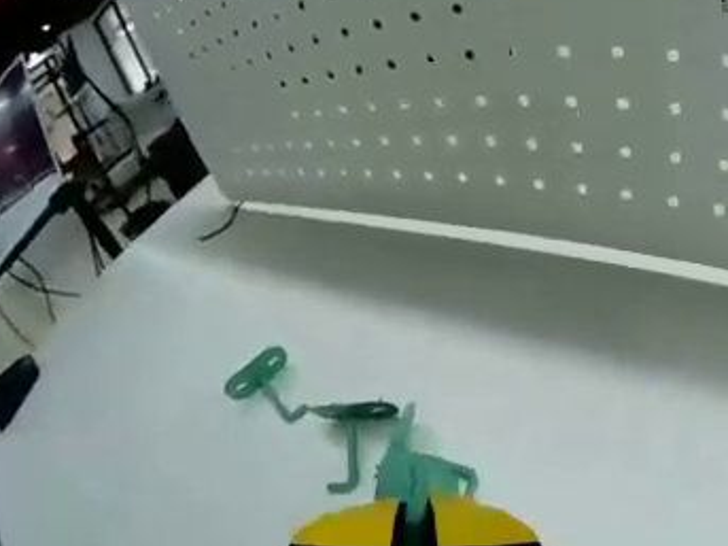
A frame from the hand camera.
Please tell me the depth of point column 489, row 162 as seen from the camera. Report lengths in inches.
Roughly 9.7 inches from the viewpoint.
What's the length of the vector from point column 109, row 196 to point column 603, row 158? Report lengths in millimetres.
4448 millimetres or so.
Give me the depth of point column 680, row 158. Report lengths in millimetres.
Point column 680, row 158 sits about 169 millimetres away.
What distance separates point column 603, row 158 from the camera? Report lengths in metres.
Roughly 0.198 metres from the viewpoint.
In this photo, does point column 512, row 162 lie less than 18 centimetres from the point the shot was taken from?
No
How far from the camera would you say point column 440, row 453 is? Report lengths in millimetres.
I'd say 193 millimetres.
